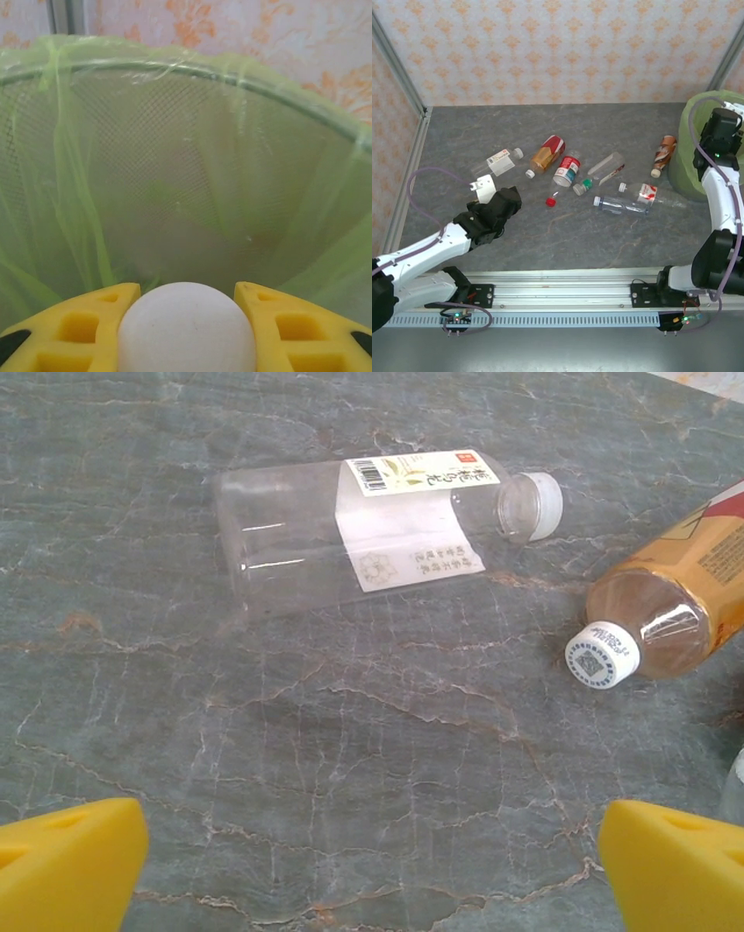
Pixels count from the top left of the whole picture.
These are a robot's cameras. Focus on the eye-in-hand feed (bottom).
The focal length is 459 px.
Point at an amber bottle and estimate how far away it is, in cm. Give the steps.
Pixel: (675, 599)
Opposite edges: (639, 549), (711, 653)
Span in the image = sqrt((711 - 639)**2 + (653 - 549)**2) = 126 px
True span ~ 6.2 cm
Distance = focal length * true span / span in the image = 459 * 6.2 / 126 = 22.6 cm
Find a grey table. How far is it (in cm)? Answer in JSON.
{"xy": [348, 746], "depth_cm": 21.9}
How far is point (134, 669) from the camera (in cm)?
22.1
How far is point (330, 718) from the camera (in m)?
0.22
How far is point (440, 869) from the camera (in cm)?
19.9
